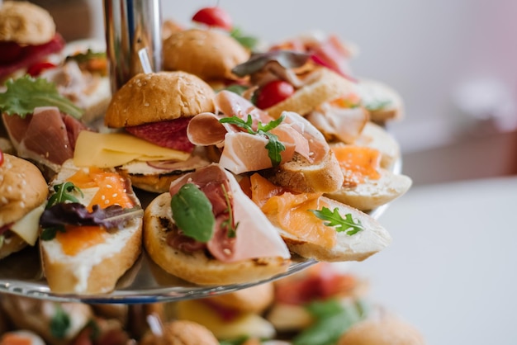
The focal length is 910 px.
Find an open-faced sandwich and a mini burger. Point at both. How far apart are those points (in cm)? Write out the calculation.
Open-faced sandwich: at (211, 232), depth: about 45.2 cm
Mini burger: at (149, 129), depth: about 53.0 cm
Difference in the image plane: about 6.8 cm
Depth difference = 53.0 - 45.2 = 7.8 cm
Distance = sqrt(difference in the image plane^2 + depth difference^2) = sqrt(6.8^2 + 7.8^2) = 10.3 cm
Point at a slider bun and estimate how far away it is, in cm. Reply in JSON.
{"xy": [198, 259], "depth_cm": 45.6}
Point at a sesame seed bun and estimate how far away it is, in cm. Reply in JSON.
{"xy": [158, 99], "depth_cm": 51.7}
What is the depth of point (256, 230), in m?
0.459
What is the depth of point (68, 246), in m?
0.452
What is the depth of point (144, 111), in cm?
51.8
